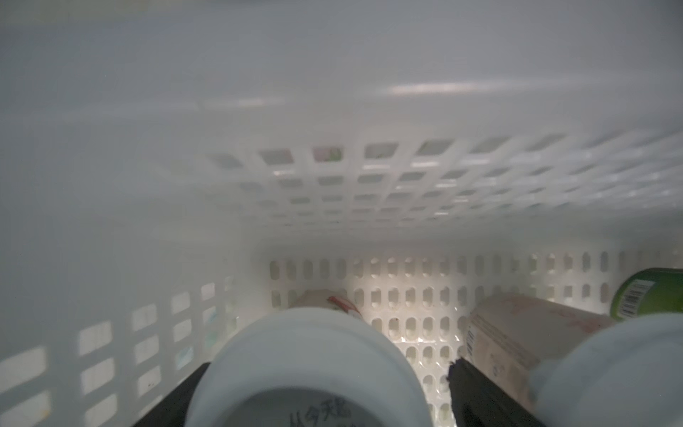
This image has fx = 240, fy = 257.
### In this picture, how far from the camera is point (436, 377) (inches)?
~5 inches

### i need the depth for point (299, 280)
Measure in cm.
~14 centimeters

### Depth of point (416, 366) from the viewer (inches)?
~5 inches

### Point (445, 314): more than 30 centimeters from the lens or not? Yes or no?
no

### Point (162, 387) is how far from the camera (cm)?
~9 centimeters

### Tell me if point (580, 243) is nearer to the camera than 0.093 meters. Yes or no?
no

